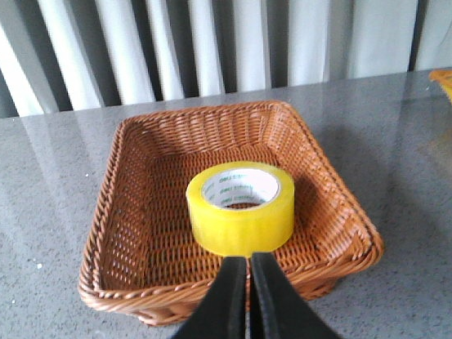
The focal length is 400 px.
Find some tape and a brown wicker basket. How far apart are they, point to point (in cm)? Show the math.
Tape: at (226, 232), depth ≈ 37.2 cm
Brown wicker basket: at (146, 269), depth ≈ 38.8 cm
Difference across the image ≈ 8.7 cm
Depth difference = 38.8 - 37.2 = 1.6 cm
Total distance = √(difference across the image² + depth difference²) = √(8.7² + 1.6²) = 8.8 cm
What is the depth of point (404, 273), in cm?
37.8
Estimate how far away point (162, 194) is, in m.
0.495
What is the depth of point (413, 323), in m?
0.334
